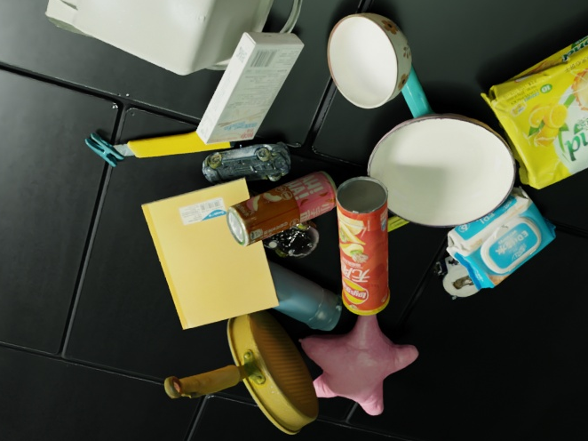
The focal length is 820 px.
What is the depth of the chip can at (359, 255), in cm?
114.3
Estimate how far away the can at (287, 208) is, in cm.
109.2
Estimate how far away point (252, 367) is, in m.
1.107
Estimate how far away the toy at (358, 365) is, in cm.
129.0
